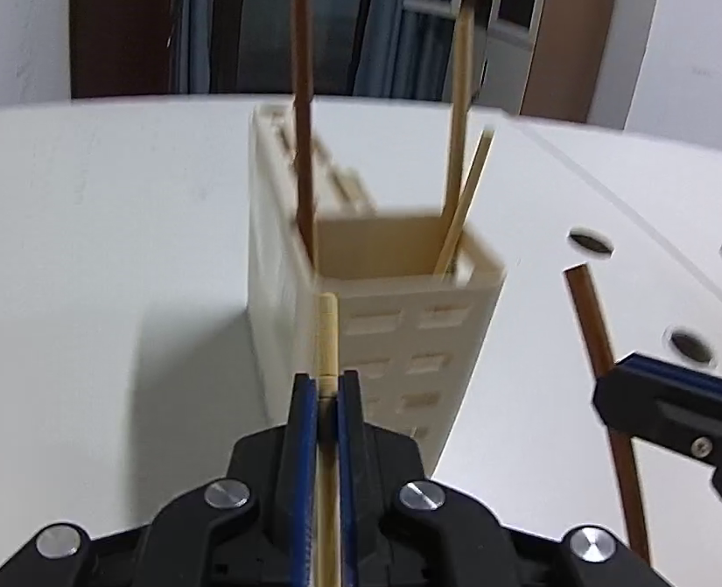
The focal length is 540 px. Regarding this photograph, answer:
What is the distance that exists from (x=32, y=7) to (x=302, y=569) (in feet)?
6.104

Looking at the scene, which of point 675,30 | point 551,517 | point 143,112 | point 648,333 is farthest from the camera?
point 675,30

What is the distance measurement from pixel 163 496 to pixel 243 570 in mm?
240

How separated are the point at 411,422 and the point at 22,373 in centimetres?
27.2

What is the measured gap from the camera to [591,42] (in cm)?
207.9

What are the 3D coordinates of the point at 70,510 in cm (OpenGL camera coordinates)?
(-16.0, -12.4, -25.2)

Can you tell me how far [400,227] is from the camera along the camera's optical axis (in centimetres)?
22.1

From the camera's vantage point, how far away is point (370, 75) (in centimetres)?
301.2

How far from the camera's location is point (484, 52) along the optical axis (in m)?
2.455

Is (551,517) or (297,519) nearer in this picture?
(297,519)

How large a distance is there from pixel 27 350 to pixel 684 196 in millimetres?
912

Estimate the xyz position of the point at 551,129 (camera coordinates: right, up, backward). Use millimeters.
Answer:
(356, 300, -921)

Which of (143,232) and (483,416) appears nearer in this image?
(483,416)

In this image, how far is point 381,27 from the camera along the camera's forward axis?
9.391 feet

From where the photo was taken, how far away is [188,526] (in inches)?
2.69

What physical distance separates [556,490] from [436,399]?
16.5 centimetres

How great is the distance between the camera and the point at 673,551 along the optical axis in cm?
27.8

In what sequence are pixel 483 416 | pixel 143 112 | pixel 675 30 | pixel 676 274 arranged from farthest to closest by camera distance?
pixel 675 30, pixel 143 112, pixel 676 274, pixel 483 416

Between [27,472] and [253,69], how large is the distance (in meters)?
3.226

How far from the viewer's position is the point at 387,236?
22.1 centimetres

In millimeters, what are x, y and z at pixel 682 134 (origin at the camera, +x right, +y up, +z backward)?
(1549, 735, -2164)

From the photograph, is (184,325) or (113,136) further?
(113,136)

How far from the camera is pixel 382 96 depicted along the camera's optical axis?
3096 mm
